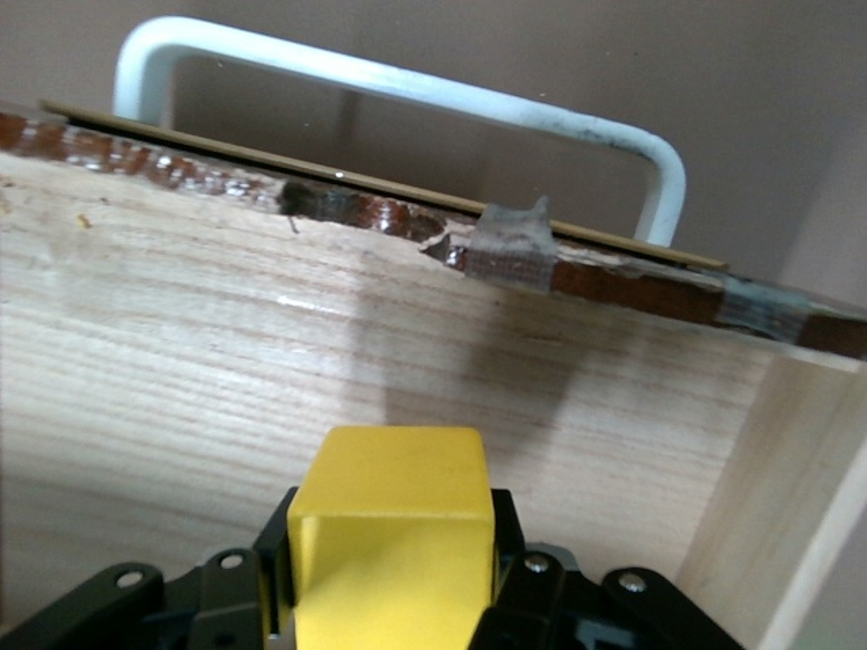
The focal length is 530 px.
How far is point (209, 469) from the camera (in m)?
0.222
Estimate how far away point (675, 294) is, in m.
0.123
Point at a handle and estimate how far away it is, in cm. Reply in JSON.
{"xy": [167, 39], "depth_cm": 14.6}
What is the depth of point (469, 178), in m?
0.298
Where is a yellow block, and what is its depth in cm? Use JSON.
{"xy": [393, 508], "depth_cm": 12.2}
